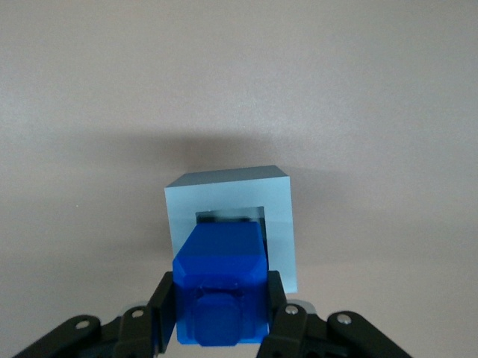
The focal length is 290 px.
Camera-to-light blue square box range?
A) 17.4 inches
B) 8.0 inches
B) 8.0 inches
